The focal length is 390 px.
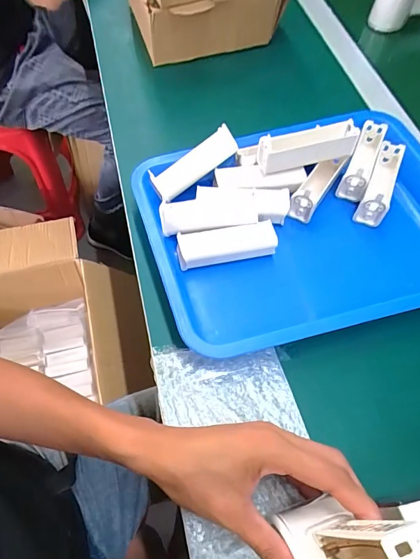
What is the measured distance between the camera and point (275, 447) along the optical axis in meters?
0.26

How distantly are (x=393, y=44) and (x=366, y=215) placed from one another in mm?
483

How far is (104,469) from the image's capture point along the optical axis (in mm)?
477

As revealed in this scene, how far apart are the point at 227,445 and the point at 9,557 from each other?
0.691 feet

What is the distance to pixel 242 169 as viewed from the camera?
1.579ft

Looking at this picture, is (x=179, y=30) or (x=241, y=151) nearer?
(x=241, y=151)

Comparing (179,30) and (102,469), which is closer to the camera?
(102,469)

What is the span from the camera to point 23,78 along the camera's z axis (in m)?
0.93

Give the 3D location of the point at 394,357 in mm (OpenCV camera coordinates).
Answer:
(171, 76, 391)

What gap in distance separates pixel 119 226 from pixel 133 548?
907mm

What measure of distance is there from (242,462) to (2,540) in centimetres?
21.4

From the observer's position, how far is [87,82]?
3.139 feet

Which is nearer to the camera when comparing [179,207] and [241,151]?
[179,207]

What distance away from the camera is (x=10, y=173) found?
1.58 m

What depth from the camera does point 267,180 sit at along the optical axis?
476 millimetres

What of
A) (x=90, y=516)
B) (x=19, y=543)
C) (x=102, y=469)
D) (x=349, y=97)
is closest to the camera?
(x=19, y=543)

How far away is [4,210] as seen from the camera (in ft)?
3.70

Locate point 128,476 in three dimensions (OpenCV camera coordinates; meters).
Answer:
(-0.109, 0.267, 0.493)

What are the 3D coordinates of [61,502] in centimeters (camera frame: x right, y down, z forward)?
(-17.0, 25.6, 40.3)

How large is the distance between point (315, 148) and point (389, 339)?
22.3 cm

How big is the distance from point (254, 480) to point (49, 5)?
95.2cm

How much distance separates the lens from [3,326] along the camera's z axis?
2.982 ft

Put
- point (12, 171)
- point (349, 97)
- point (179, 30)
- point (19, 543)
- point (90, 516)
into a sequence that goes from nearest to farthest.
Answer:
point (19, 543) < point (90, 516) < point (179, 30) < point (349, 97) < point (12, 171)
